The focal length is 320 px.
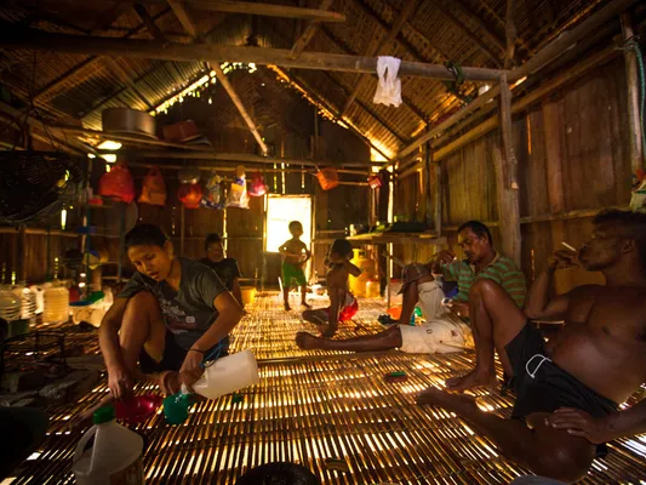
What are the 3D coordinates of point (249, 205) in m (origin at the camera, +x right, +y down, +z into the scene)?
(-2.14, -1.08, 9.38)

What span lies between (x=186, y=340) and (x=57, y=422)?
0.89m

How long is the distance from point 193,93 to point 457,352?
922cm

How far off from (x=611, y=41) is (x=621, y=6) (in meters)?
0.31

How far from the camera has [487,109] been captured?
467 centimetres

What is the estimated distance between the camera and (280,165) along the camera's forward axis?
9.43 metres

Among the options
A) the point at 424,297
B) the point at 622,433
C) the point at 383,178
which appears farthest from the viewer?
the point at 383,178

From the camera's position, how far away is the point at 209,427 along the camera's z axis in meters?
2.06

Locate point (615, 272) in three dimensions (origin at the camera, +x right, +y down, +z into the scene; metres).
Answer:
(1.67, 0.17, 1.80)

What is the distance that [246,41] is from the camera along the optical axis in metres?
7.71

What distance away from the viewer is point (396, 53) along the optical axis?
5.38 metres

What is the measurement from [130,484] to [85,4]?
513 centimetres

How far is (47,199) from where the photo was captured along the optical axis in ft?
9.75

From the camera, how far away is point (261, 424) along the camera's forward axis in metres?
2.08

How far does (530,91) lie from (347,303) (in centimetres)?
365

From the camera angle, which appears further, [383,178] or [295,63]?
[383,178]

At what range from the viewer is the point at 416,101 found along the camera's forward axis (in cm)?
616

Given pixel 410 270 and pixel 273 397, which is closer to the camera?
pixel 273 397

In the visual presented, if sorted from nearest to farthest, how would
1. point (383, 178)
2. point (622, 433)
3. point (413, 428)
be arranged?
point (622, 433) < point (413, 428) < point (383, 178)

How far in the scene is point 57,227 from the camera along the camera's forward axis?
6.63 meters

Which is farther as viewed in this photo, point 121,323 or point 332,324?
point 332,324

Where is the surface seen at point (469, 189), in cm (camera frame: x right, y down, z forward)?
(249, -89, 538)

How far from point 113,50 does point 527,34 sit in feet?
15.6
